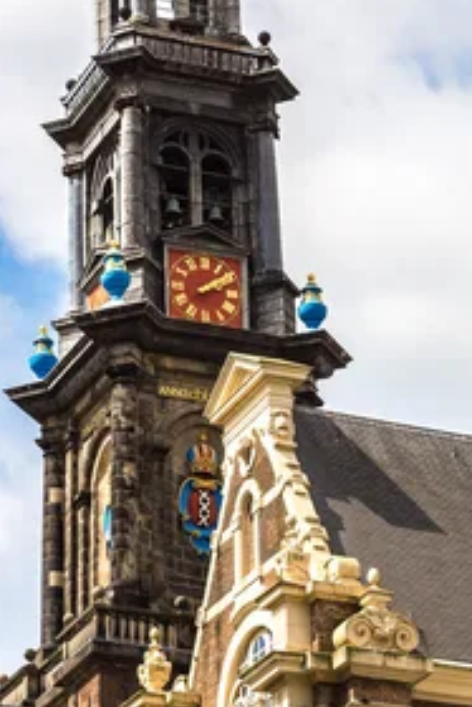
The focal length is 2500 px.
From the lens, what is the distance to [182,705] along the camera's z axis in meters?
48.4

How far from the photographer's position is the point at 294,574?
146ft

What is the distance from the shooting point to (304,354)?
7912 centimetres

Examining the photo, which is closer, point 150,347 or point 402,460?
point 402,460

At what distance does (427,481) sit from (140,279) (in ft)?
98.7

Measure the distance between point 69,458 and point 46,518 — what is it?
2.05m

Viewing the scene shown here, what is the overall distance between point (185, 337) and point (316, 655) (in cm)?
3502

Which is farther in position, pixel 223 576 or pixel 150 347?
pixel 150 347

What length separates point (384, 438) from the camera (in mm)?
49613

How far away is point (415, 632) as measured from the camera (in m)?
43.3

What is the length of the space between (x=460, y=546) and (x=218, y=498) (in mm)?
29196

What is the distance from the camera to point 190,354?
77.9 m

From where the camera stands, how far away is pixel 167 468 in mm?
76628

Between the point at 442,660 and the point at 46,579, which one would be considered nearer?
the point at 442,660

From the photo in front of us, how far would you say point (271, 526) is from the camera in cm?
4676

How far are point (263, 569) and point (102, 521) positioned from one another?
104 feet

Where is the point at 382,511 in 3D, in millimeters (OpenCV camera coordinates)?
(2769, 2984, 47629)

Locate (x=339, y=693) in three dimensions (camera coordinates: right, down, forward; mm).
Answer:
(1768, 5814, 43210)

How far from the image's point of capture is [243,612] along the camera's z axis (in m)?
46.4

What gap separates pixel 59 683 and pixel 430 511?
88.5 feet

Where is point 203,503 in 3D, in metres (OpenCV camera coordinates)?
(-1.00, 4.55, 76.08)
